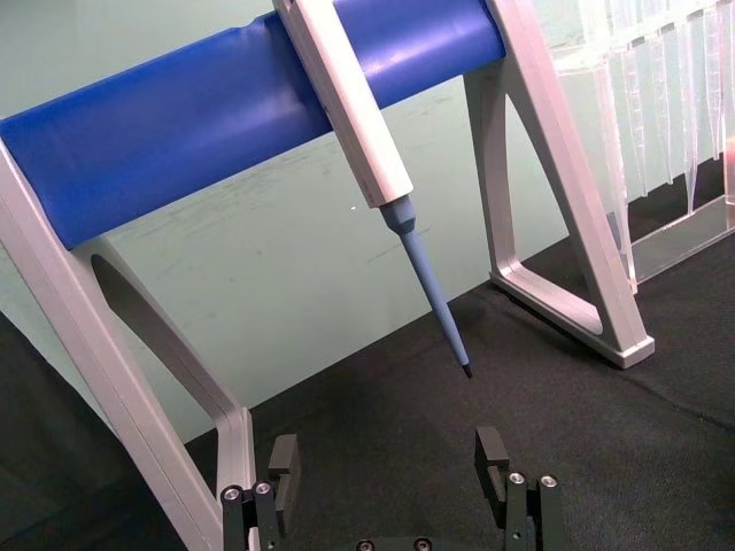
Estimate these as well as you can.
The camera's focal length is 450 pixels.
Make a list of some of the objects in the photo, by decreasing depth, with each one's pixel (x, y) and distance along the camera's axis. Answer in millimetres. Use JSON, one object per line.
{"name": "clear plastic tube", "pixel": [685, 45], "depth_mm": 387}
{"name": "clear plastic tube", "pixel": [712, 25], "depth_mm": 339}
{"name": "clear plastic tube", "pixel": [618, 223], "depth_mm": 334}
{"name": "white pipette", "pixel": [331, 63], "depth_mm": 214}

